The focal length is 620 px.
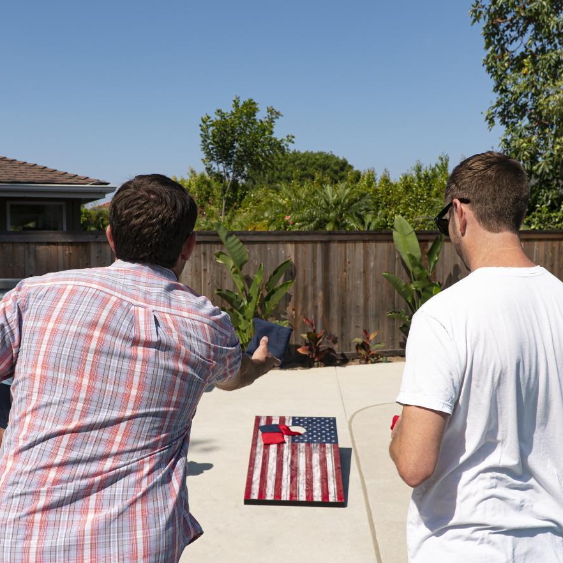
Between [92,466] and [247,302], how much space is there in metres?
7.36

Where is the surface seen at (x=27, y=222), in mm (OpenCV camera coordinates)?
(-6605, -1533, 16174)

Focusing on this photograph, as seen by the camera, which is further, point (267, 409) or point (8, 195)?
point (8, 195)

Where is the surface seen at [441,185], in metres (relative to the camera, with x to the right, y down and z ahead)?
(5.28, -3.17, 20.46)

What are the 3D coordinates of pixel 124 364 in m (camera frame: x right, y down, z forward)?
(-0.34, 0.18, 1.36)

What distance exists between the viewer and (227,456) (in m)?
5.20

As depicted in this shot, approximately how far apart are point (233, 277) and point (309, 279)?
1.17 metres

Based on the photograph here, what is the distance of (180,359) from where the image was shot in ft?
4.68

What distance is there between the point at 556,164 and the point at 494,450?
35.8ft

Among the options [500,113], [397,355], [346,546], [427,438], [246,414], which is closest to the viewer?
[427,438]

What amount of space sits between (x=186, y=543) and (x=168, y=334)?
50 cm

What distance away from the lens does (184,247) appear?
1.65 metres

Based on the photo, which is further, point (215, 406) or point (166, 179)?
point (215, 406)

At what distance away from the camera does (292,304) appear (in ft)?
29.9

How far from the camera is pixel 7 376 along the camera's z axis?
1426 millimetres

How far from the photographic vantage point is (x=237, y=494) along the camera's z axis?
14.5ft

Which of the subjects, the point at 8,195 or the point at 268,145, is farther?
the point at 268,145

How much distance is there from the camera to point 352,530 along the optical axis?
3.84m

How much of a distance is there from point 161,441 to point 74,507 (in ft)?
0.74

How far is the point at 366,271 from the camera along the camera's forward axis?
365 inches

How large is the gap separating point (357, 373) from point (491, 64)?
7.23m

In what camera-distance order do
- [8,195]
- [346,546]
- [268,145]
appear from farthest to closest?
1. [268,145]
2. [8,195]
3. [346,546]

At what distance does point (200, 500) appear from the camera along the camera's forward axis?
14.1 feet
